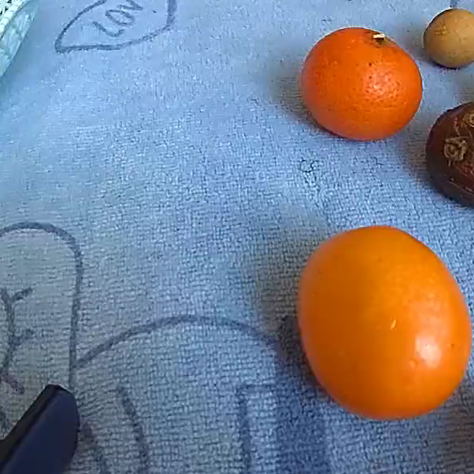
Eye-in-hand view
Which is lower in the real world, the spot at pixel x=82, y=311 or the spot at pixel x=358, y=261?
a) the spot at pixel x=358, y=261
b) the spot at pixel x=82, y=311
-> b
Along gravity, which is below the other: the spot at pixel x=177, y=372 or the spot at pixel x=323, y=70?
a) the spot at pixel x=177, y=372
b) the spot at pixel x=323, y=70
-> a
